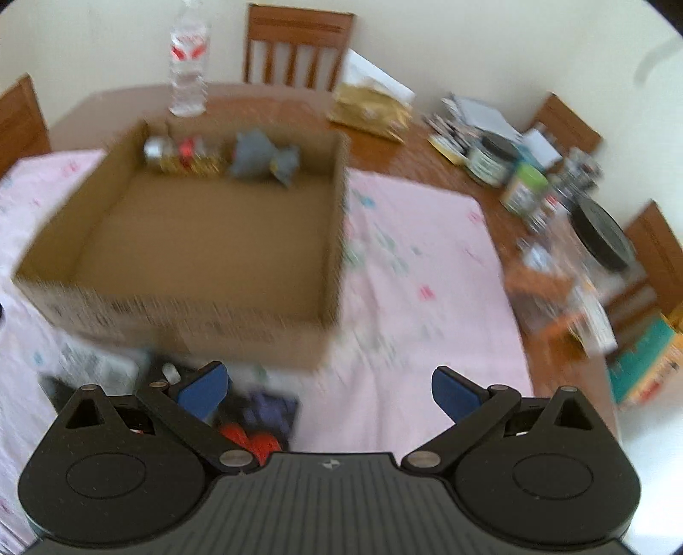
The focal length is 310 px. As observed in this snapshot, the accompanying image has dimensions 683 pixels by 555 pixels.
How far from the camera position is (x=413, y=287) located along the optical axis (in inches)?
12.09

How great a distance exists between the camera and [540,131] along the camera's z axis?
3.367 ft

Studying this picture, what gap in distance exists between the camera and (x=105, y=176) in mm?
252

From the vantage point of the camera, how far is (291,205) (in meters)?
0.323

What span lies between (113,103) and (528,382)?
2.693 ft

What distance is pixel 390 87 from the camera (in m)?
0.400

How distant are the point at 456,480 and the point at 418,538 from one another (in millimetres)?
16

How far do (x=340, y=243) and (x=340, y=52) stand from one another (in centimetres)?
110.4

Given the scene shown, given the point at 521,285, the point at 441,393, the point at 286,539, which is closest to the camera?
the point at 286,539

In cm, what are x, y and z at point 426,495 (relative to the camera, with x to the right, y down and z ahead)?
(1.7, 3.5, 4.5)

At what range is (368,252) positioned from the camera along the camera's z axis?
1.055 ft

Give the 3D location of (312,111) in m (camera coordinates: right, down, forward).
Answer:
(-0.032, -0.320, 0.494)

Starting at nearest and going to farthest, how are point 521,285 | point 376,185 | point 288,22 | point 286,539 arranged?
point 286,539 < point 521,285 < point 376,185 < point 288,22

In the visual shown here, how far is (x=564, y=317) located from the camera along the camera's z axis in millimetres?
267

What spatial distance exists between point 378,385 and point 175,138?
33.4 cm

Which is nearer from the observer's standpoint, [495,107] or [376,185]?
[376,185]

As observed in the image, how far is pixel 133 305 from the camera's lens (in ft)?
0.531

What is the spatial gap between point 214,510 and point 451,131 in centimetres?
66.4

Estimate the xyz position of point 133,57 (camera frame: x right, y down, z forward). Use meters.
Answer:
(-0.826, -0.988, 0.853)

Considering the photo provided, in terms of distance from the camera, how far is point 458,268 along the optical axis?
1.100ft

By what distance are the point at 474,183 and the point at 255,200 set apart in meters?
0.354

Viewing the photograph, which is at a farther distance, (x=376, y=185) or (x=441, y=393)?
(x=376, y=185)

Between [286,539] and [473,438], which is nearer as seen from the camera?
[286,539]
